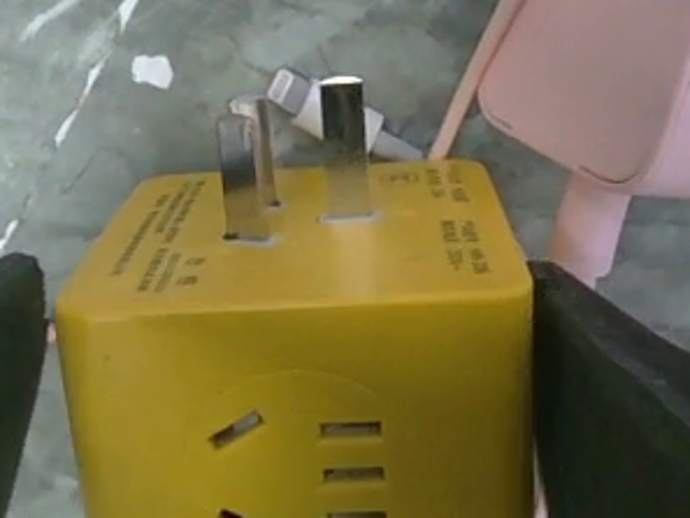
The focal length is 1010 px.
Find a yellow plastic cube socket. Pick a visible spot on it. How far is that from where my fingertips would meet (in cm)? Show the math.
Where the fingertips would meet: at (276, 278), depth: about 14.9 cm
Yellow plastic cube socket: at (293, 365), depth: about 12.2 cm
Forward = object depth - fingertip depth = 12.2 - 14.9 = -2.7 cm
Right of the fingertips: about 0.3 cm
Down from the fingertips: about 0.7 cm
Total distance = sqrt(forward^2 + right^2 + down^2) = sqrt((-2.7)^2 + 0.3^2 + 0.7^2) = 2.8 cm
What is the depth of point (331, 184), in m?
0.149
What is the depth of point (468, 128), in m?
0.182
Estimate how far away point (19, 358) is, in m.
0.136
